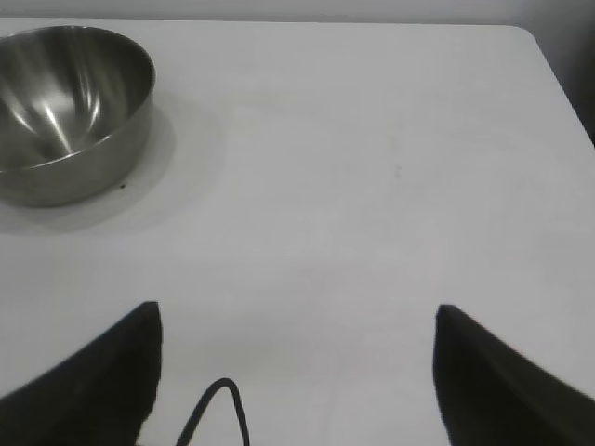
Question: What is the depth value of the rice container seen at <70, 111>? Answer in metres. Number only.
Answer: 0.511

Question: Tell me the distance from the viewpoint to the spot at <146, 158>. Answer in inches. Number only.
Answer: 19.4

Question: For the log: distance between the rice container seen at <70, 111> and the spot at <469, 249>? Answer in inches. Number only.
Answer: 16.8

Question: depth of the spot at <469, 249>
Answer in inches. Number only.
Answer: 16.5

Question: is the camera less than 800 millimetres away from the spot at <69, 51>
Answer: yep

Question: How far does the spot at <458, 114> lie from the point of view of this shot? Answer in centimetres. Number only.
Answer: 54.3

